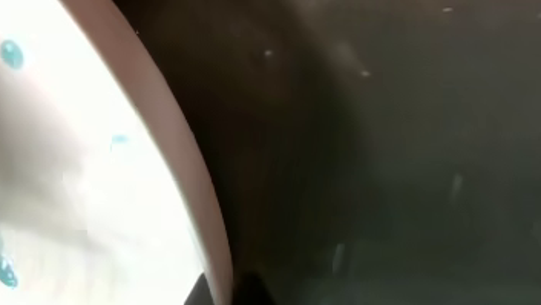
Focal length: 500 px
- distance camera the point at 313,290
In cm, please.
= 10.6
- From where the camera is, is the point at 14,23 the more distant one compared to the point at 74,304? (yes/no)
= No.
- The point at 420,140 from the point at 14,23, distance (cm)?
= 7.1
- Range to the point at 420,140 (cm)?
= 8.3
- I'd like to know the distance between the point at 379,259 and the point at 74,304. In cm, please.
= 6.9
